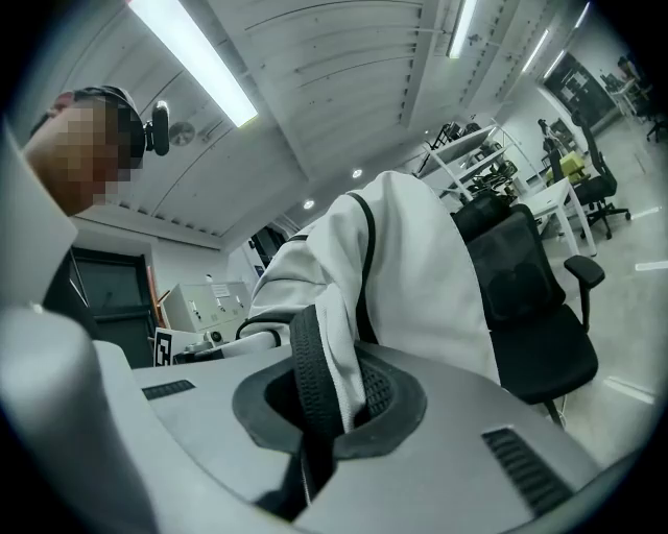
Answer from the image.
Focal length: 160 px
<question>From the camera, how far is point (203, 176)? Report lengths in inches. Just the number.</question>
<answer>54.2</answer>
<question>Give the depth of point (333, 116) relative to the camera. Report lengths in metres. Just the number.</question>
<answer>1.633</answer>
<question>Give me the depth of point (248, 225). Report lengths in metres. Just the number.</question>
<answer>2.449</answer>
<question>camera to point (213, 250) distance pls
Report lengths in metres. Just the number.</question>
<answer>2.349</answer>
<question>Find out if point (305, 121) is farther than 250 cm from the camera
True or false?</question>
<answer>False.</answer>
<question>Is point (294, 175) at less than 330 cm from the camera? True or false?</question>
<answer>True.</answer>
